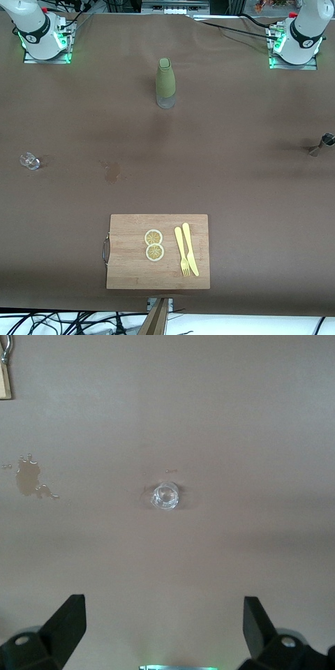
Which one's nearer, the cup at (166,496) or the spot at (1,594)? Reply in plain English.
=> The closer one is the cup at (166,496).
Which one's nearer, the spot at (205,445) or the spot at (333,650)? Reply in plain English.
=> The closer one is the spot at (333,650).
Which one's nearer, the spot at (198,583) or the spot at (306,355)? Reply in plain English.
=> The closer one is the spot at (306,355).
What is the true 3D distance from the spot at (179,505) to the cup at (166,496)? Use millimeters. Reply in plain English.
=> About 33 millimeters, straight-line.
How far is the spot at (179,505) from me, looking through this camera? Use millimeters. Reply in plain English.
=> Estimated at 565 millimeters.
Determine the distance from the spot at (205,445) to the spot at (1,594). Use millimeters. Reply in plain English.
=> Approximately 585 millimeters.
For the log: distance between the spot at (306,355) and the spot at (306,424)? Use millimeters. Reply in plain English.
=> Straight line: 122 millimeters.
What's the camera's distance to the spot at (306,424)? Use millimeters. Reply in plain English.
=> It's roughly 502 millimeters from the lens.
